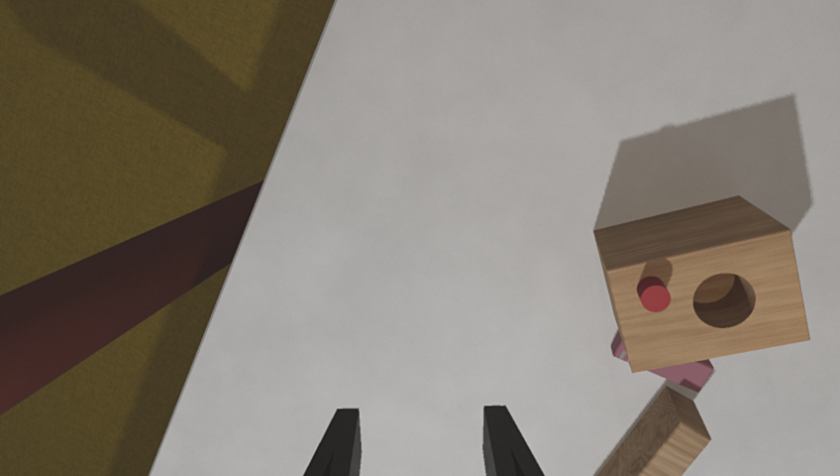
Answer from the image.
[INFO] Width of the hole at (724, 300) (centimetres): 3
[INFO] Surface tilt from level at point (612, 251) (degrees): 90
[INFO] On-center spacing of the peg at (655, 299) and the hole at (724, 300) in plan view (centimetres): 3
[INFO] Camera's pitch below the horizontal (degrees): 72
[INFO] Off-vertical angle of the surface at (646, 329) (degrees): 90
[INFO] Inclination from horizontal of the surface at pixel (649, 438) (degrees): 90
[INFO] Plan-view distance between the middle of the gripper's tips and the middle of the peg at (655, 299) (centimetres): 8
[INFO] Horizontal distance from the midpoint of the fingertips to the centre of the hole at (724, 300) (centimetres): 11
